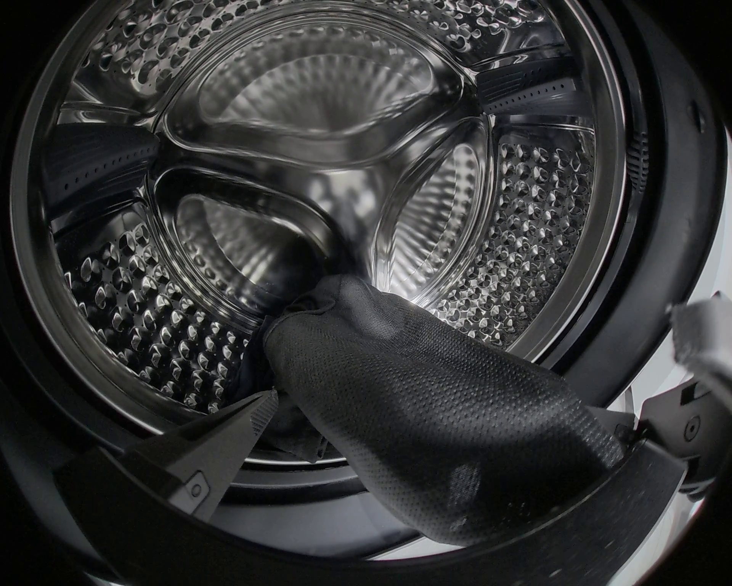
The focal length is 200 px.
the spot at (x=470, y=162) camera range - 26 cm.
the spot at (x=396, y=197) depth estimate - 24 cm.
range the spot at (x=396, y=197) to the spot at (x=470, y=162) - 15 cm.
the spot at (x=300, y=172) depth value - 20 cm.
the spot at (x=351, y=180)/the spot at (x=226, y=297) closer to camera - The spot at (x=351, y=180).
distance the spot at (x=351, y=180) to the spot at (x=226, y=297) - 24 cm.
the spot at (x=297, y=291) depth - 29 cm.
